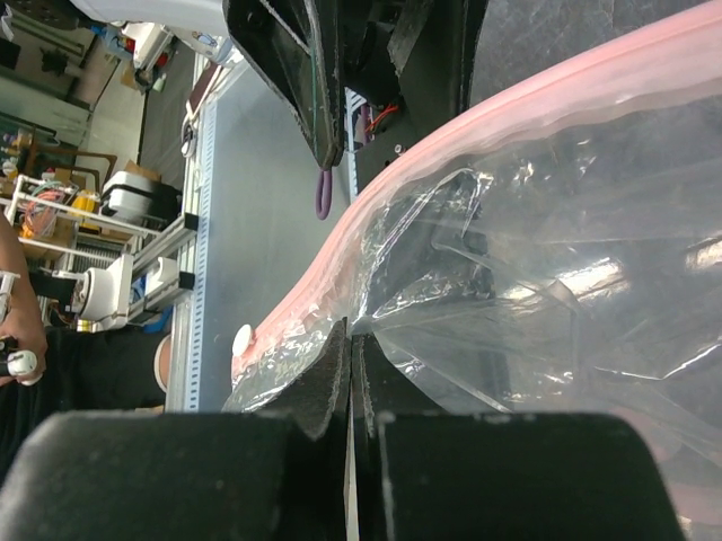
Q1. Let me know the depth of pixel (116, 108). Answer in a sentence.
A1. From the viewpoint of this photo, pixel (116, 108) is 4.404 m away.

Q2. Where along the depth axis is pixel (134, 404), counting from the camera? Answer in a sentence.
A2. Along the camera's viewing axis, pixel (134, 404) is 0.836 m out.

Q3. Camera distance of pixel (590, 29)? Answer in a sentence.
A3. In camera coordinates, pixel (590, 29) has a depth of 0.321 m.

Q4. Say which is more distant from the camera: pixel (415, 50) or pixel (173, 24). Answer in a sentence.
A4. Out of pixel (415, 50) and pixel (173, 24), the one further from the camera is pixel (173, 24).

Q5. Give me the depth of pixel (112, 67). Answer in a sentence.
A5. The distance between the camera and pixel (112, 67) comes out to 4.546 m.

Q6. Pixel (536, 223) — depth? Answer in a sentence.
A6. The distance between the camera and pixel (536, 223) comes out to 0.330 m.

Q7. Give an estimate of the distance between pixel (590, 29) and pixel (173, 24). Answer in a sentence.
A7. The vector from pixel (590, 29) to pixel (173, 24) has a length of 0.348 m.

